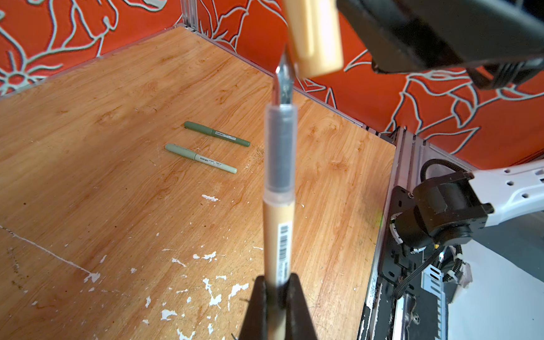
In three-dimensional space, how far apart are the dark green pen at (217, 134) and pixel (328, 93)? Roughly 0.380 meters.
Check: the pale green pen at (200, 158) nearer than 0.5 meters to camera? Yes
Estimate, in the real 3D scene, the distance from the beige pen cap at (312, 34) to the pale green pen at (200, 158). That's roughly 0.375 meters.
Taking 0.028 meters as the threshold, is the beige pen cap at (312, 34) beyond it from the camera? Yes
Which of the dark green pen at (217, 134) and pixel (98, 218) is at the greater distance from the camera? The farther one is the dark green pen at (217, 134).
